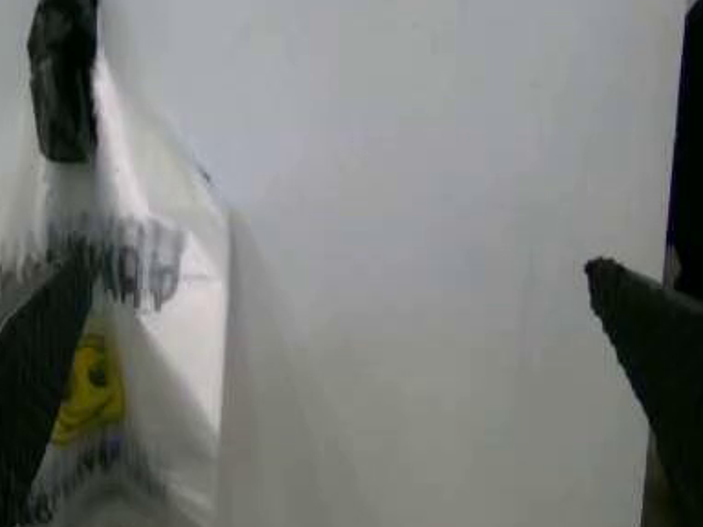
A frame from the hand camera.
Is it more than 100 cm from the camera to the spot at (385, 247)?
No

